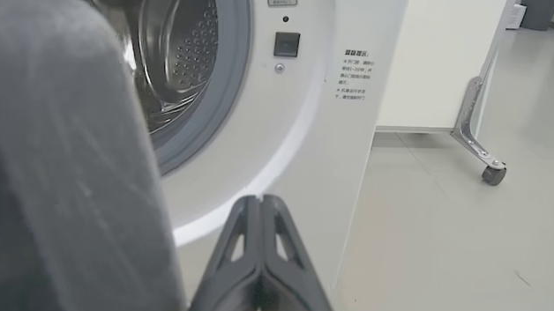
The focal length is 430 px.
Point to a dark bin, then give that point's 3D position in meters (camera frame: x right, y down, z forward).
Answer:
(539,3), at (1.921, -1.118, 3.202)

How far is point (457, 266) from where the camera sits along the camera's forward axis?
2.825ft

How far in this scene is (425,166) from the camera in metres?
1.196

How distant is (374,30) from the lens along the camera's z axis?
0.359m

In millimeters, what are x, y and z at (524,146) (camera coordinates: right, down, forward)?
(767, -27, 1375)

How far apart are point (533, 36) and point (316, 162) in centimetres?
303.4

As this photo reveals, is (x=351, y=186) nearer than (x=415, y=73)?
Yes

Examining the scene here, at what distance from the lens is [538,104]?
1.728 metres

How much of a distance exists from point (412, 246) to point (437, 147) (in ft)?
1.628

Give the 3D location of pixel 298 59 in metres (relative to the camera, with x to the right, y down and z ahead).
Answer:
(0.019, -0.083, 0.379)

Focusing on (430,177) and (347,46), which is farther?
(430,177)

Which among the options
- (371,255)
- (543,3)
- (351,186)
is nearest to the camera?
(351,186)

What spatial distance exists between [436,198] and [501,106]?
2.716ft

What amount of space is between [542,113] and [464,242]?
3.260 ft

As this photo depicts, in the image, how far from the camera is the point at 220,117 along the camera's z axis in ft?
1.301

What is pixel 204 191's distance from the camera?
440 mm

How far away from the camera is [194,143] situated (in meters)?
0.408

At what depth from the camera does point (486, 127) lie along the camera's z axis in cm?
147.3
